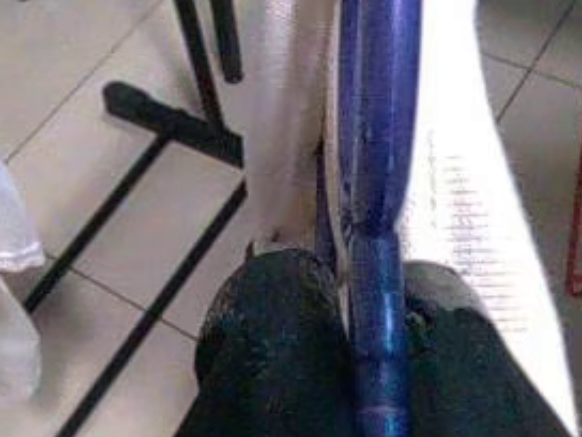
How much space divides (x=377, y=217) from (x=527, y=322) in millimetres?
43

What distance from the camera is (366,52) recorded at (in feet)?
0.236

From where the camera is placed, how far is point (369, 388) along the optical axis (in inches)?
2.65

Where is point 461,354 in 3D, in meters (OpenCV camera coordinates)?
(0.014, 0.011, 0.070)

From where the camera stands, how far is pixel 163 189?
44.18 inches

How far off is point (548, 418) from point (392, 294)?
0.015 meters

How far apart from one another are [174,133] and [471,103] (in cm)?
106.6

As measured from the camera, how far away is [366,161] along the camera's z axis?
7.2 centimetres

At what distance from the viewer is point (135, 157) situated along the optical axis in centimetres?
115.8

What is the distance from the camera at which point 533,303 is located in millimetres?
109

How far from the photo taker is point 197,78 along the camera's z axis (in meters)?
1.043

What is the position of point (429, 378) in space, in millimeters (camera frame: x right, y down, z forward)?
(11, 13, 69)

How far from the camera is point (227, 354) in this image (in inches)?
2.90

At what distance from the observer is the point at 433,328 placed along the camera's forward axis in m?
0.073

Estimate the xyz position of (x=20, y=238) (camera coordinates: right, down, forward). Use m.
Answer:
(-0.167, 0.013, 0.532)
